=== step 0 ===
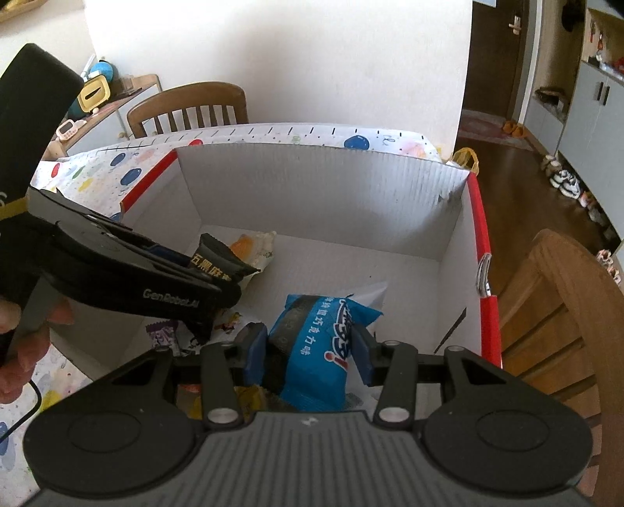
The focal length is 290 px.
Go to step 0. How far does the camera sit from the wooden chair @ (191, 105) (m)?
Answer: 0.755 m or so.
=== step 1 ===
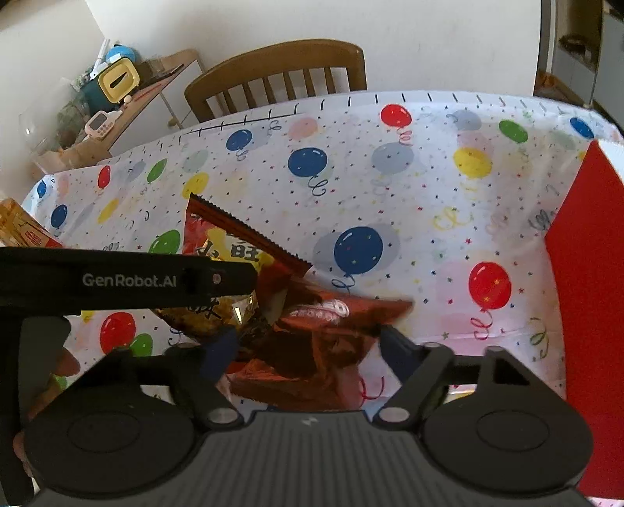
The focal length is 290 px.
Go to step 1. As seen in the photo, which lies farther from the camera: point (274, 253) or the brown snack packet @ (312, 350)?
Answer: It would be point (274, 253).
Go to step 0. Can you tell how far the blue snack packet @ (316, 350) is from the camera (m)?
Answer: Estimated at 0.130 m.
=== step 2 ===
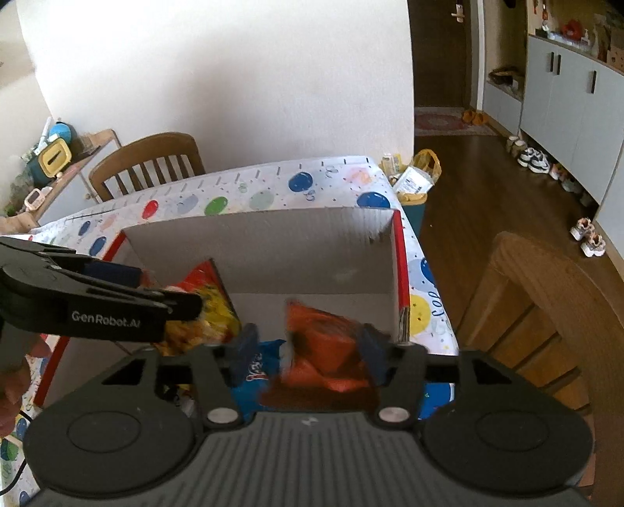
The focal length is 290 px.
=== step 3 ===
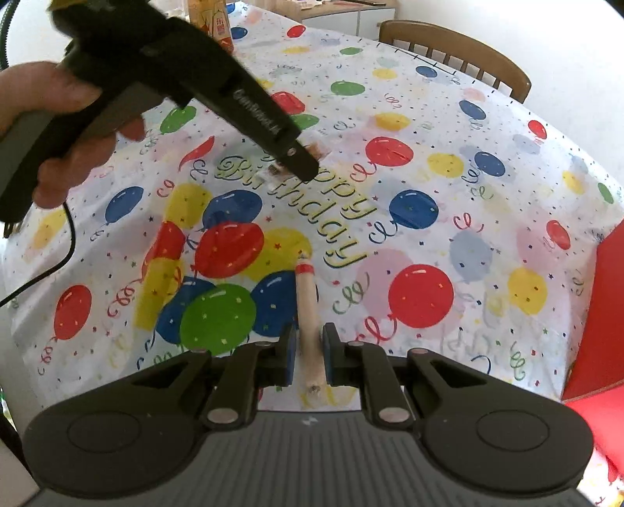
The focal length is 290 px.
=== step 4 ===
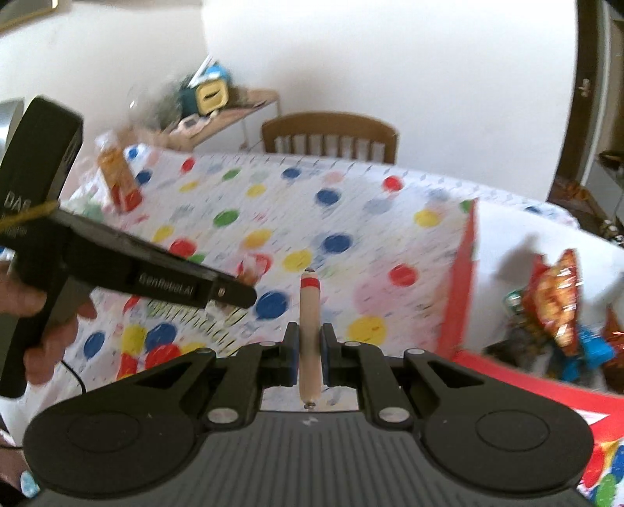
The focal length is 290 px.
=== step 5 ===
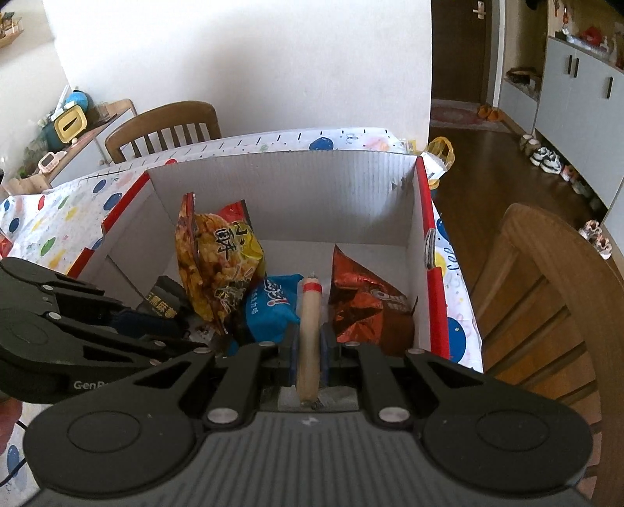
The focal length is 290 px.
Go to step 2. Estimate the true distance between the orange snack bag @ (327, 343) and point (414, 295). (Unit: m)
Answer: Best guess: 0.173 m.
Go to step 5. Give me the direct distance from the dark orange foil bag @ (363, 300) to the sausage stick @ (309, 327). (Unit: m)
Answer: Around 0.063 m.
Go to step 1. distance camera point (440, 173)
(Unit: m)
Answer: Somewhere near 0.252 m.
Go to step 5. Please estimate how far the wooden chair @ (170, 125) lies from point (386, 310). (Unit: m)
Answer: The distance is about 0.891 m.
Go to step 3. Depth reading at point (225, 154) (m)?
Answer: I'd estimate 0.253 m.
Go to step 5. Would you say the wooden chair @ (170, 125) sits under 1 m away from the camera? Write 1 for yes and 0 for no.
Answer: 1
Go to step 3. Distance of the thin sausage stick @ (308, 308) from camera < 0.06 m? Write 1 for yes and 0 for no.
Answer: 0
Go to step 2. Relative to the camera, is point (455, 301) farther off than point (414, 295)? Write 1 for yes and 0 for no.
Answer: 1
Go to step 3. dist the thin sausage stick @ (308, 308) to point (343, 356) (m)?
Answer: Looks like 0.053 m.
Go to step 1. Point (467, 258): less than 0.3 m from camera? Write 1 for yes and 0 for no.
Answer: 1
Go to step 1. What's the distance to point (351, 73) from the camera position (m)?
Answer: 0.548 m or so.
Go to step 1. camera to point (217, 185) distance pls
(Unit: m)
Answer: 0.322 m, roughly.
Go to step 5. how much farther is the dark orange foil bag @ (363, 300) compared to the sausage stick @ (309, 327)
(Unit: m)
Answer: Estimated 0.052 m.
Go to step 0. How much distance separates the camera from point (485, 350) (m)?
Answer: I'd estimate 0.109 m.
